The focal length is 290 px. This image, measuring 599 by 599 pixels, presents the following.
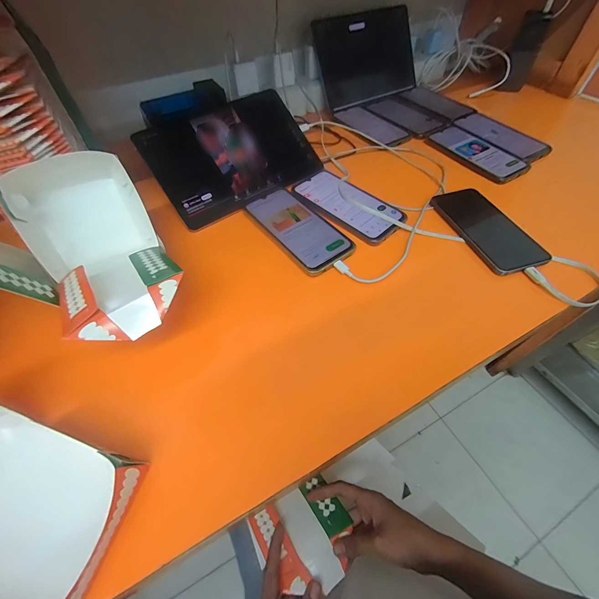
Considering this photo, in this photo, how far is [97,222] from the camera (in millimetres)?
342

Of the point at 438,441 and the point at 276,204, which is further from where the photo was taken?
the point at 438,441

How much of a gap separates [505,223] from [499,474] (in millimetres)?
916

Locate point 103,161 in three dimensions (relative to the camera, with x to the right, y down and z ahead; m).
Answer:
(-0.228, -0.161, 0.334)

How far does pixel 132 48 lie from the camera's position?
1.701 ft

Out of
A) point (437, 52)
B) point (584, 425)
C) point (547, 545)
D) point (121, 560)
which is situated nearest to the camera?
point (121, 560)

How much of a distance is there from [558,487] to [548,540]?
15.4cm

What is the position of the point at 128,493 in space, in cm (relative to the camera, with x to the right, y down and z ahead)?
(-13.1, 14.8, 22.0)

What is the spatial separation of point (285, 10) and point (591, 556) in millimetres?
1564

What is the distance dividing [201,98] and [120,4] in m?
0.200

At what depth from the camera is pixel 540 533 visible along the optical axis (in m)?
0.822

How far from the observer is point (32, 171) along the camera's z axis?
0.298m

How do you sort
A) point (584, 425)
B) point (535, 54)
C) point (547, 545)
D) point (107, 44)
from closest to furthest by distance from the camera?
point (107, 44) → point (535, 54) → point (547, 545) → point (584, 425)

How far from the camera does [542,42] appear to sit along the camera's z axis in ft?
1.970

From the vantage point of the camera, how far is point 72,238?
1.083 feet

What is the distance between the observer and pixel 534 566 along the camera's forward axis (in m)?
0.782

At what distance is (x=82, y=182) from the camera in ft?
1.077

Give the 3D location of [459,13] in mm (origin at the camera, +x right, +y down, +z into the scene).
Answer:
(408, -729, 732)

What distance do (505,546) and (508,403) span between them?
42.1 centimetres

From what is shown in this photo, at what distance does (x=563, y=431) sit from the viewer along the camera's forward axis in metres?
0.954

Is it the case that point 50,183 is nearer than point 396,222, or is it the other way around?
point 50,183

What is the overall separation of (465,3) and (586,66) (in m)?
0.350

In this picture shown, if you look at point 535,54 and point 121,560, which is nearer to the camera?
point 121,560
